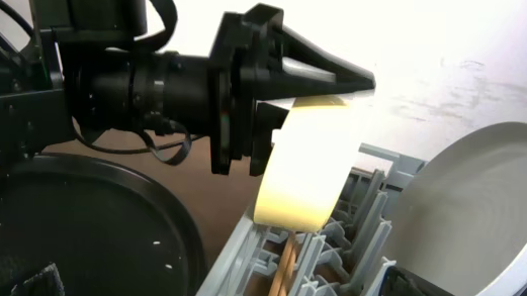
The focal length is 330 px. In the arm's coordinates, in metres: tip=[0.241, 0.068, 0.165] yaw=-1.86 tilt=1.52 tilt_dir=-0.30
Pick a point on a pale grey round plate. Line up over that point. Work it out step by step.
Pale grey round plate: pixel (465, 238)
Spot straight below the gripper: below the image
Gap right in the image ≈ 0.209 m
Gap up in the image ≈ 0.132 m
Image right, in the arm's axes = (cos(yaw), sin(yaw)) = (cos(-1.86), sin(-1.86)) = (-0.285, -0.958)
Image up, in the arm's axes = (-sin(yaw), cos(yaw)) = (0.958, -0.285)
Move = gap right · image right + gap up · image up = 0.209 · (-0.285, -0.958) + 0.132 · (0.958, -0.285) = (0.067, -0.238) m
Target = tip + move = (0.241, 0.068) + (0.067, -0.238) = (0.308, -0.170) m
Distance to move = √(0.067² + (-0.238)²) = 0.247 m
Lined up before moving (within 0.02 m)? 0.247 ≥ 0.02, so no
